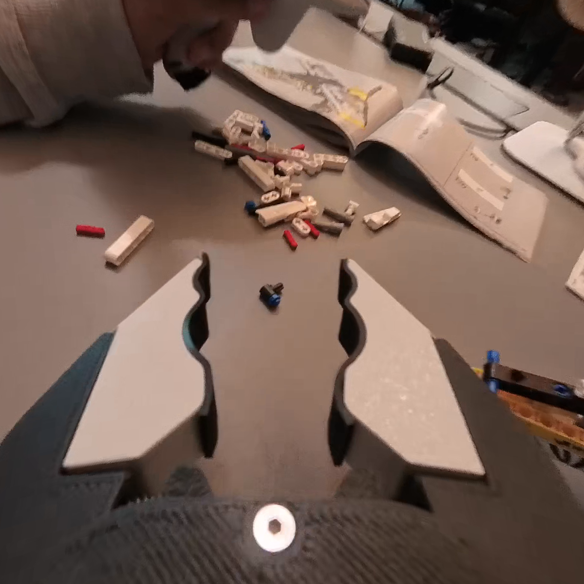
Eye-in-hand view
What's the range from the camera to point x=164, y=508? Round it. 5 cm.
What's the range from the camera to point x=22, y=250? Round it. 18 cm.
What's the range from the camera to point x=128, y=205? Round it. 22 cm.
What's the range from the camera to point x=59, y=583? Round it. 4 cm.
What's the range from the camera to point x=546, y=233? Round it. 33 cm.
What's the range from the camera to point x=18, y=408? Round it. 14 cm.
